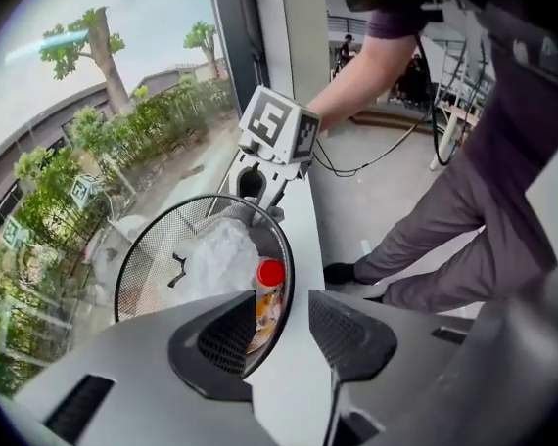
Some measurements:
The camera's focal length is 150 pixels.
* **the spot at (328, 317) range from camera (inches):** 3
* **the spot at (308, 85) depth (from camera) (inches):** 46
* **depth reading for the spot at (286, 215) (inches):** 19
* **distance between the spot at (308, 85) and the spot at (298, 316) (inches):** 73
